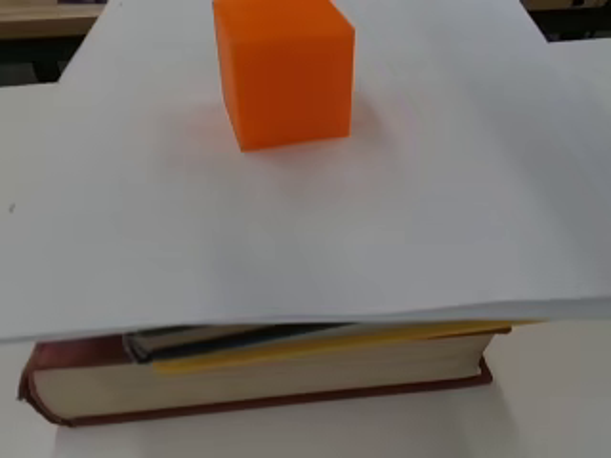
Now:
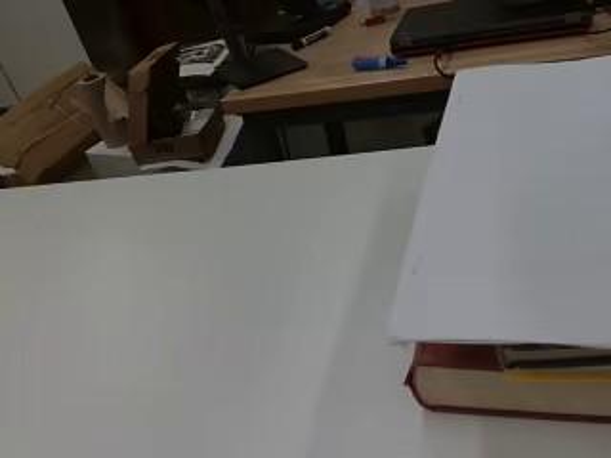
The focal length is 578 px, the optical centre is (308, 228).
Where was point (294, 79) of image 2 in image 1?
out of view
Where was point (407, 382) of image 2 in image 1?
[23, 395]
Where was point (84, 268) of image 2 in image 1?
out of view
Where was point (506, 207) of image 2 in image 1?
[147, 133]
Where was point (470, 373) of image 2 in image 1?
[110, 369]
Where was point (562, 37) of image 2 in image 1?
out of view
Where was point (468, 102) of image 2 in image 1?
[123, 4]
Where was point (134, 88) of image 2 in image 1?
out of view
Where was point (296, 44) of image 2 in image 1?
out of view
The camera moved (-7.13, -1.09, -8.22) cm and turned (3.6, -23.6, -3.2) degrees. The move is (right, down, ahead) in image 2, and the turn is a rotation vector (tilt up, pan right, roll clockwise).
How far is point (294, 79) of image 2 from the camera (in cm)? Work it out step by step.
In image 1: out of view, so can't triangulate
Depth ≈ 119.3 cm
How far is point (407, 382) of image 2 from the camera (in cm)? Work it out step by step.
In image 1: (23, 395)
Lens distortion: small
Corrected for the turn = (23, 395) rotated by (-3.6, 23.6, 3.2) degrees = (270, 407)
Disparity in x = 270 − 407 = -137 px
Pixels from centre = 270 − 308 = -38 px
Depth = (focal length × move right − pixels from centre × move ahead) / disparity = (578 × (-7.13) − (-38) × (-8.22)) / (-137) = (-4121.14 − 312.36) / (-137) = -4433.5 / (-137) = 32.4 cm
